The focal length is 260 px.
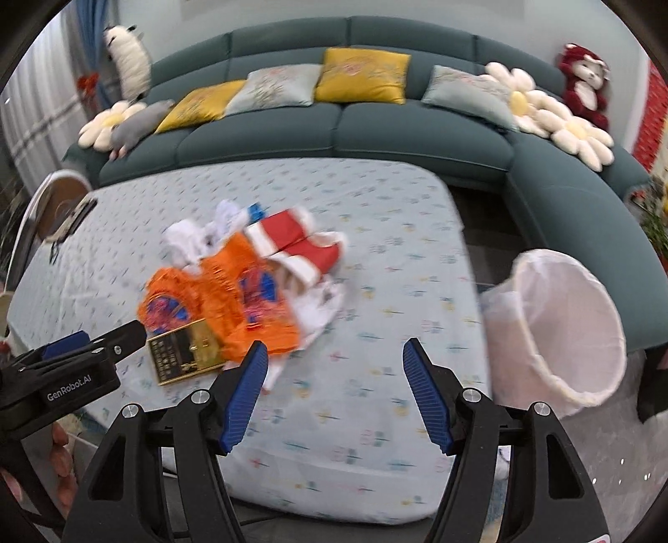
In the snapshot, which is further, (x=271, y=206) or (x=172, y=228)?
(x=271, y=206)

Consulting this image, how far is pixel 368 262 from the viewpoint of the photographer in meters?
0.327

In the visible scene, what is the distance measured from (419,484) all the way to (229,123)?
1.217m

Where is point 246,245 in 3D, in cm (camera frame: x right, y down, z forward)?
(-9.9, -3.9, 27.5)

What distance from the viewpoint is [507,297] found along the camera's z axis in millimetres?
258

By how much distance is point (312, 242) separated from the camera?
319 mm

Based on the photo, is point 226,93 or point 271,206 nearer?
point 271,206

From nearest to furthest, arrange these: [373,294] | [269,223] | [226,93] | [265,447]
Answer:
[265,447] → [373,294] → [269,223] → [226,93]

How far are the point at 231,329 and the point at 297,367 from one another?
0.076 m

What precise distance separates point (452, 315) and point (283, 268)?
194 millimetres

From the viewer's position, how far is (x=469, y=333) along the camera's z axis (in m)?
0.258

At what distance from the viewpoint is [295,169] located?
1.599ft

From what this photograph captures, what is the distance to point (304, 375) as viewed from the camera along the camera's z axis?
0.794 ft

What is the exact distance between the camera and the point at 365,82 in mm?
862

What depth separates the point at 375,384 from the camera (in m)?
0.233

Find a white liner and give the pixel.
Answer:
(564, 326)

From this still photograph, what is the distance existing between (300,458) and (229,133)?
1061 mm

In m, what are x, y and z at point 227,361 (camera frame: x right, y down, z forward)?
(-0.108, 0.080, 0.235)
